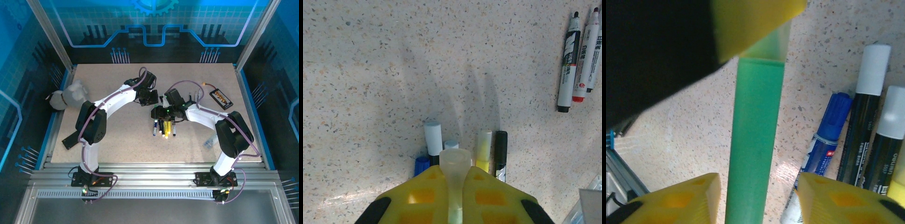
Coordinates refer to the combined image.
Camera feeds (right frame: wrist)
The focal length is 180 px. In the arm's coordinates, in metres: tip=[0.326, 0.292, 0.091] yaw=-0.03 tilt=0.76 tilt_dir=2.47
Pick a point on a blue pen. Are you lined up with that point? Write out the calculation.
Blue pen: at (823, 135)
Going straight down, the gripper lands at: (758, 181)
Gap right in the image ≈ 0.012 m
Gap up in the image ≈ 0.017 m
Image right, in the arm's axes = (cos(yaw), sin(yaw)) = (cos(-0.03), sin(-0.03)) = (1.000, -0.030)
Image up, in the arm's axes = (-sin(yaw), cos(yaw)) = (0.030, 1.000)
Move = gap right × image right + gap up × image up = 0.012 × (1.000, -0.030) + 0.017 × (0.030, 1.000) = (0.013, 0.017) m
Goal = tip + move = (0.326, 0.292) + (0.013, 0.017) = (0.339, 0.309) m
Distance to move = √(0.013² + 0.017²) = 0.021 m
Lined up (within 0.02 m)? 0.021 ≥ 0.02, so no
